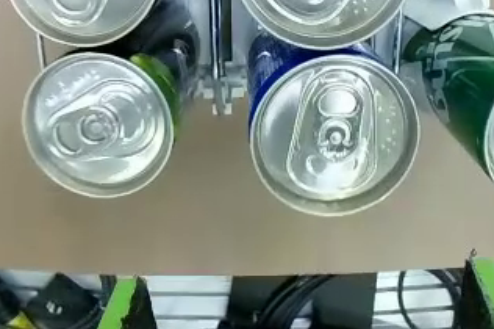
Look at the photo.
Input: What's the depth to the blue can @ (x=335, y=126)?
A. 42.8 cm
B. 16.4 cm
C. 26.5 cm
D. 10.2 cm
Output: B. 16.4 cm
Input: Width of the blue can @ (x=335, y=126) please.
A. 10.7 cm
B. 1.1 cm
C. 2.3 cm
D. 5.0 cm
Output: D. 5.0 cm
